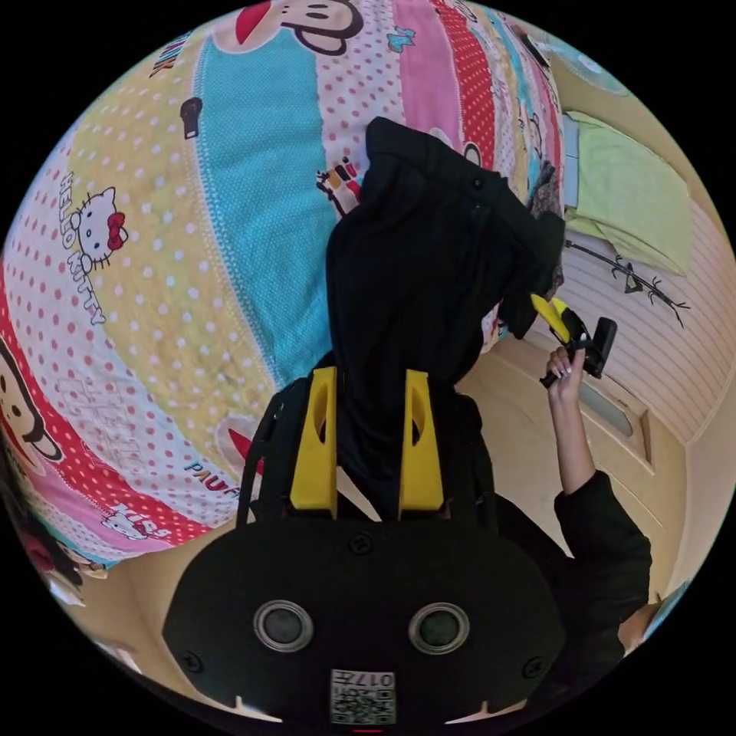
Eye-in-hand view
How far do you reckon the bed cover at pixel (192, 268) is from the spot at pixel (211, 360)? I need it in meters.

approx. 0.074 meters

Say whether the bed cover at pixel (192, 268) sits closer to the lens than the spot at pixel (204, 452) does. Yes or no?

yes

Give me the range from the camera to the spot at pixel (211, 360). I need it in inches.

approx. 5.8 inches

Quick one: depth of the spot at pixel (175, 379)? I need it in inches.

approx. 5.2 inches

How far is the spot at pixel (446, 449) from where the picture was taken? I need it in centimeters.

approx. 7.7 centimeters

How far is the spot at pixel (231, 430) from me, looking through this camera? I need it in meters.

approx. 0.188 meters

